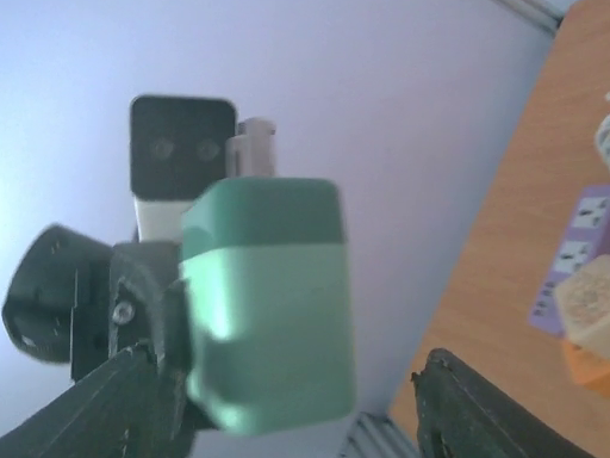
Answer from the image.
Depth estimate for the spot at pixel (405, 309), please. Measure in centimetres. 77.3 cm
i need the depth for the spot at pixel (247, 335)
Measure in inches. 3.3 in
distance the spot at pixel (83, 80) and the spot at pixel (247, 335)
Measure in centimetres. 69.4 cm
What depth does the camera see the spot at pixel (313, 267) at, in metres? 0.087 m
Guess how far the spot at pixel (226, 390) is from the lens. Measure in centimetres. 8.7 cm
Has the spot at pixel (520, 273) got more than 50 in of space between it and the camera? No
